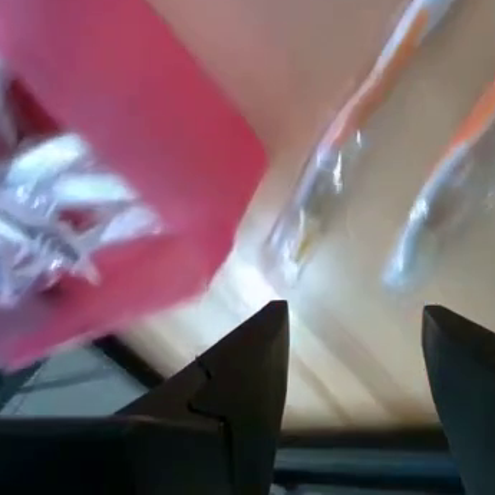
For alignment with the toothbrush seen at (302, 221), would you move the gripper left or right? -> Left.
After going 40 mm forward, am I still short of the toothbrush seen at (302, 221)? -> Yes.
